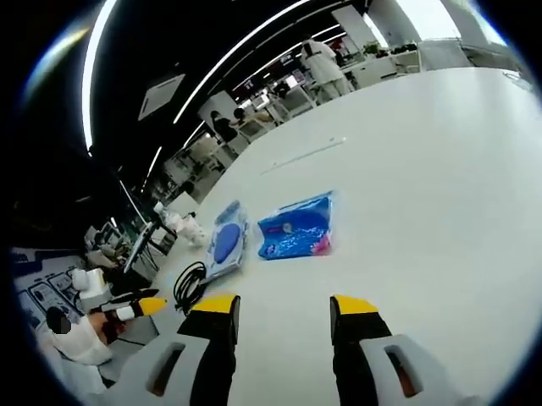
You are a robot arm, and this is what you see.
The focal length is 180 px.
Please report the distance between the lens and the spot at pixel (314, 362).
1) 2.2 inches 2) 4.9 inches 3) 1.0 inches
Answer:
2
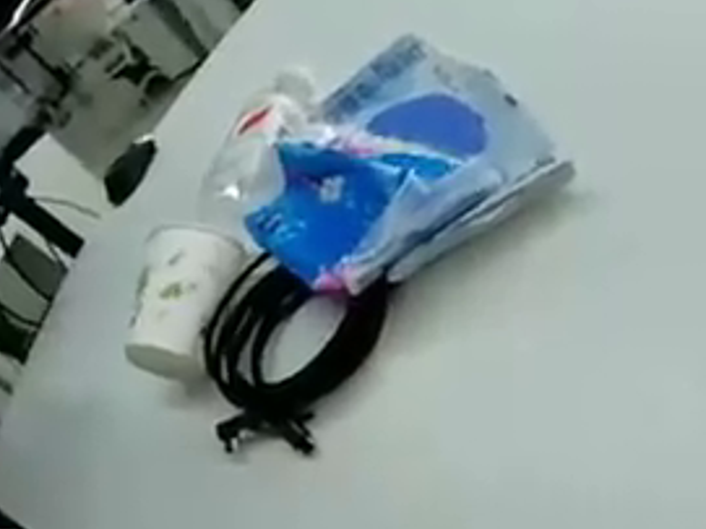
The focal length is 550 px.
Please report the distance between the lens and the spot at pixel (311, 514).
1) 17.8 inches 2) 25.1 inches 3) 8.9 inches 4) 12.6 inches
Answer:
3
